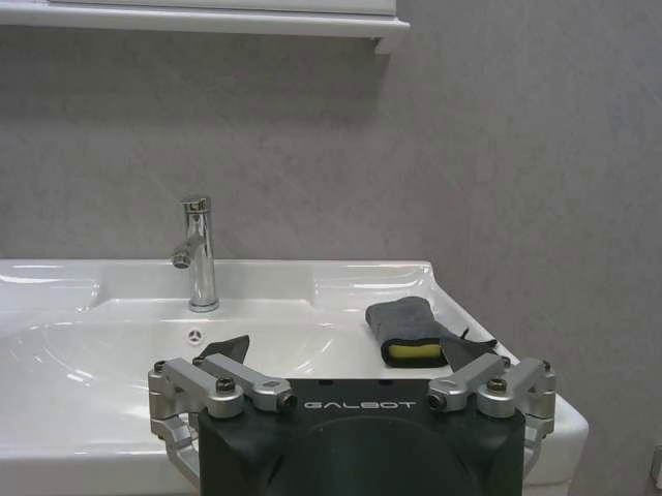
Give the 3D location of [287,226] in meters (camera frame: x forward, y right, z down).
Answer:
(0.743, -0.070, -0.045)

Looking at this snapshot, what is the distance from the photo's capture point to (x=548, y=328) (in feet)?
2.666

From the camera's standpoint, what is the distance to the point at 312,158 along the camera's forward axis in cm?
72.1

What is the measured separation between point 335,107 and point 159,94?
0.301 m

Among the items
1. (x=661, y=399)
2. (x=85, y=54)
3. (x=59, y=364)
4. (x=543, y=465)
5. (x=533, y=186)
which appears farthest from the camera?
(x=661, y=399)

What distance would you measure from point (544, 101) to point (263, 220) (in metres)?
0.552

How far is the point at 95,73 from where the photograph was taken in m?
0.674

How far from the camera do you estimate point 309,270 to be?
0.734 metres

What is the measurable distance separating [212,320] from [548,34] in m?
0.755

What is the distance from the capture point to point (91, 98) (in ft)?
2.236

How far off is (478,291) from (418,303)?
0.263m

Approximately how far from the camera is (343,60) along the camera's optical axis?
69.1 cm

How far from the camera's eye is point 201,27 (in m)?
0.579

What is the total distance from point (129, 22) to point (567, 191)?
786mm

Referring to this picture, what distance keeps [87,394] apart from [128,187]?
0.346 meters

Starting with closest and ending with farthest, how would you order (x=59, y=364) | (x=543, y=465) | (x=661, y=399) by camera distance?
1. (x=543, y=465)
2. (x=59, y=364)
3. (x=661, y=399)

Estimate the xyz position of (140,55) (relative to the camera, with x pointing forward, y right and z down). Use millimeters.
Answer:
(672, -309, -329)

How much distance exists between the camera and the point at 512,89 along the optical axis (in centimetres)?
71.6

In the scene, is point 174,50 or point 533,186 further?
point 533,186

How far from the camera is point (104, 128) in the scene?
69.2 centimetres

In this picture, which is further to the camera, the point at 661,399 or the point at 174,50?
the point at 661,399

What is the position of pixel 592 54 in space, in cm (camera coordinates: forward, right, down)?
(71.2, 47.4, -35.1)

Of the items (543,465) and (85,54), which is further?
(85,54)
